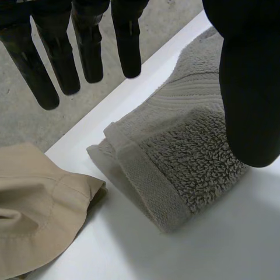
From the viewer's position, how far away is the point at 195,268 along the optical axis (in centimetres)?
10.5

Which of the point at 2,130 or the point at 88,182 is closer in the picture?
the point at 88,182

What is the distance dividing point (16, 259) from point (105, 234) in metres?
0.067

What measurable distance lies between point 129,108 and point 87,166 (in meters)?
0.123

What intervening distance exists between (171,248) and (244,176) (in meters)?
0.057

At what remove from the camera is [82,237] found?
6.83 inches

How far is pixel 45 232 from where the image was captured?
0.185 meters

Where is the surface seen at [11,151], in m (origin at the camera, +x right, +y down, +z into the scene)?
(-0.165, 0.015, 0.287)

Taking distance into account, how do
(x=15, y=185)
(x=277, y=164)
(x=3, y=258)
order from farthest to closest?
(x=15, y=185)
(x=3, y=258)
(x=277, y=164)

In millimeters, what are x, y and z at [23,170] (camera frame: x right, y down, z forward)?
(-117, 30, 222)

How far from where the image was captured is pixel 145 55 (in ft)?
1.980

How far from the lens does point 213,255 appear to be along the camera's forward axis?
105 mm

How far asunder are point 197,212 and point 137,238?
4.1 cm

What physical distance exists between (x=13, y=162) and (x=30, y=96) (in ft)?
0.995

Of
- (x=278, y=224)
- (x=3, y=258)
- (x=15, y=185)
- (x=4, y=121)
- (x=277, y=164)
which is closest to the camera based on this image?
(x=278, y=224)

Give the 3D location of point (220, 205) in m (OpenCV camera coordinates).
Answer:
(0.044, 0.036, 0.126)

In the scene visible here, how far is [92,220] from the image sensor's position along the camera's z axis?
182mm

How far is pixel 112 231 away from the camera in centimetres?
15.9

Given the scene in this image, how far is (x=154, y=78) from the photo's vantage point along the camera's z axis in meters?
0.398

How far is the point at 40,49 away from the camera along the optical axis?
494 mm

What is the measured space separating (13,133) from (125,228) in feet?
1.474

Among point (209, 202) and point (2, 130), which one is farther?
point (2, 130)

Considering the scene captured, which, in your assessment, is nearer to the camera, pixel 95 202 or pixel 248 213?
pixel 248 213
